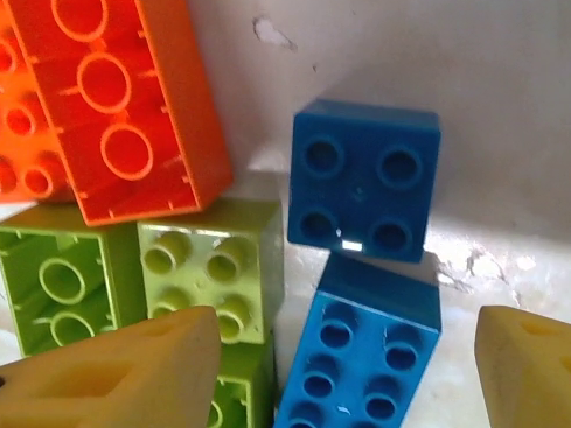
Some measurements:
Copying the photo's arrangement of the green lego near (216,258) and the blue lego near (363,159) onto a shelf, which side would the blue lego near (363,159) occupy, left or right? right
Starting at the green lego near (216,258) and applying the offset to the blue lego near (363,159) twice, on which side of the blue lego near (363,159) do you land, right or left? right
